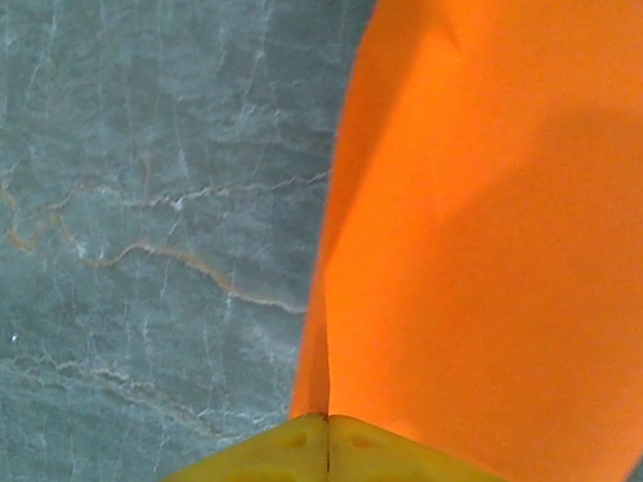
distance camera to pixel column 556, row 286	10.7 centimetres
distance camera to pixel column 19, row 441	17.2 centimetres
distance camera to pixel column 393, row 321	12.2 centimetres
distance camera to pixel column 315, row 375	13.0 centimetres
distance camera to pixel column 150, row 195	15.0 centimetres
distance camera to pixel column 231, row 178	13.9 centimetres
